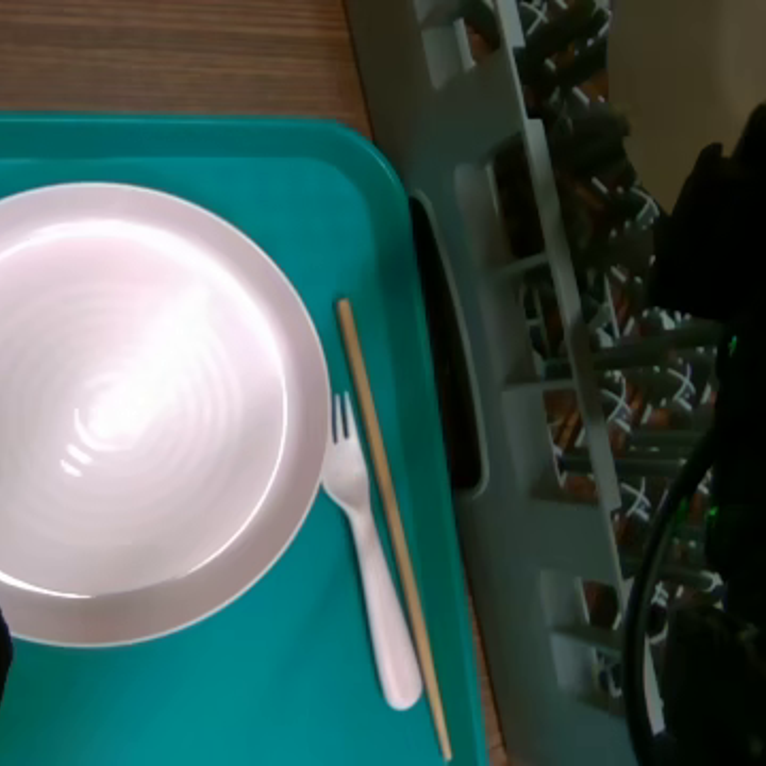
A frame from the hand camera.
Question for the scene: gripper goes 4 inches ahead in its facing direction — is the wooden stick still beyond it?
Options: No | Yes
Yes

how far forward along the gripper's axis is the white plate at [92, 392] relative to the finger tips
Options: 1.9 inches | 3.7 inches | 14.7 inches | 7.4 inches
7.4 inches

my fingertips and the white fork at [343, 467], less than 20 inches apart?
Options: Yes | No
Yes

How should I move, left or right, to get my gripper in line with the white plate at [92, 392]?
Options: right | left
left

Gripper aimed at the wooden stick, within 1 inch?
Options: No | Yes
No

